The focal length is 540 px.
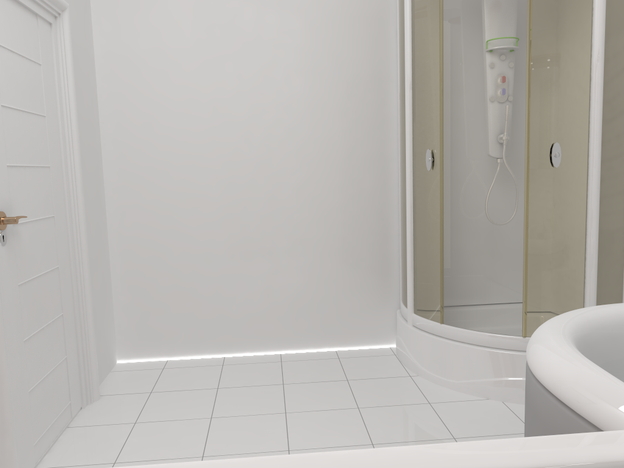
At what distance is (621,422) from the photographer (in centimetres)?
102

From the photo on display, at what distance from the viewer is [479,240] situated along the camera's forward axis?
325 centimetres

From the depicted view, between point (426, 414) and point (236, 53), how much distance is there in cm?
214

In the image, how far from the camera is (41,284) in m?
2.16

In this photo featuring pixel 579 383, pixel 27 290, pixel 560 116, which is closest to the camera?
pixel 579 383

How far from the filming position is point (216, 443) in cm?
219

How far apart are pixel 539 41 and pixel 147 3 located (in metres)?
2.03

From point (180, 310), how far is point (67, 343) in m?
0.83

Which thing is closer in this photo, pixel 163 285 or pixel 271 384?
pixel 271 384

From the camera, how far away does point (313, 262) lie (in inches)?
126

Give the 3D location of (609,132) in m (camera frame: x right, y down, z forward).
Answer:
(1.29, -0.44, 2.34)

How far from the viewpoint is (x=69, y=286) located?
2445 millimetres

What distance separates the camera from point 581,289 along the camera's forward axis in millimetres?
2402

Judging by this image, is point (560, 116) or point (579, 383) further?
point (560, 116)

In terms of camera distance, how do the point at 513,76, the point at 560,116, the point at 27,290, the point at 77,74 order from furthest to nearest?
1. the point at 513,76
2. the point at 77,74
3. the point at 560,116
4. the point at 27,290

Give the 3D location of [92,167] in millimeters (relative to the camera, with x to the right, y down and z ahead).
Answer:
(-1161, -349, 2855)

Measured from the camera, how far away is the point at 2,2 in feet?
6.32

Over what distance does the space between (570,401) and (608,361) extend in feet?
1.70

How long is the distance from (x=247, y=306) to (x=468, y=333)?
1.29 m

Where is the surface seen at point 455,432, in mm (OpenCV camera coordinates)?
(590, 815, 2222)

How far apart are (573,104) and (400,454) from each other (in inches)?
93.0

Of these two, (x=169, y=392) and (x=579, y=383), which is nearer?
(x=579, y=383)

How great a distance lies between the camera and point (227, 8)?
300 centimetres
